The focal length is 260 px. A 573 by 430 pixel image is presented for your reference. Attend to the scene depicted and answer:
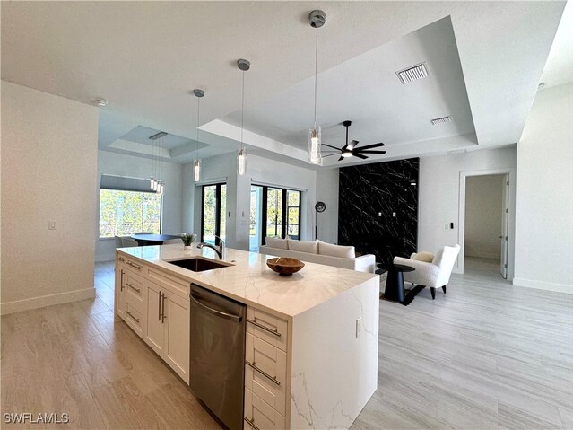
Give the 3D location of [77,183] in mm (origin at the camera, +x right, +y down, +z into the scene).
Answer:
(-2903, -434, 3554)

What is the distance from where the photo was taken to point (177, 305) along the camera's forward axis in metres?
1.89

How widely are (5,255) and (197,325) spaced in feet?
10.1

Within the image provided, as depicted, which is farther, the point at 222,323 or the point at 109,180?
the point at 109,180

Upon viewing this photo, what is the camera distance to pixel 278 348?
121 cm

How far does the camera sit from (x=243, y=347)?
4.51 ft

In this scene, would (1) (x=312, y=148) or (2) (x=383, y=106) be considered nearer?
(1) (x=312, y=148)

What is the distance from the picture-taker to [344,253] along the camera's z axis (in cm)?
389

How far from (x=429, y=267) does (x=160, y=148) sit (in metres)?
6.76

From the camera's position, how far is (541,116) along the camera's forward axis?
4638 millimetres

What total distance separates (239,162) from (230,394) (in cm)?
215

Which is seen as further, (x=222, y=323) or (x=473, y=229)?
(x=473, y=229)

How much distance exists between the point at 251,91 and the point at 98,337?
3.12 metres

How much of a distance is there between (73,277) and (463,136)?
24.0 ft

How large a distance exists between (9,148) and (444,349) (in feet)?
17.3

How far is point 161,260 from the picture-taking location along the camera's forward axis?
7.61 ft

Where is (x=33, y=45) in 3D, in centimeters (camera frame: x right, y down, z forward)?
(-224, -150, 227)

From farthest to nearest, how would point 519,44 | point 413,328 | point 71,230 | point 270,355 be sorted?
point 71,230 → point 413,328 → point 519,44 → point 270,355

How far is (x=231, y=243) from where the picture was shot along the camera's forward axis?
6228mm

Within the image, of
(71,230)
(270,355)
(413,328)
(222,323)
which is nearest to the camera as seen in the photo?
(270,355)

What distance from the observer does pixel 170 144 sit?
21.3ft

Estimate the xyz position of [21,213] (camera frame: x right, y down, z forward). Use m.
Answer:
(-3.24, -0.02, 3.12)

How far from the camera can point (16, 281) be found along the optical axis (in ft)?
10.2
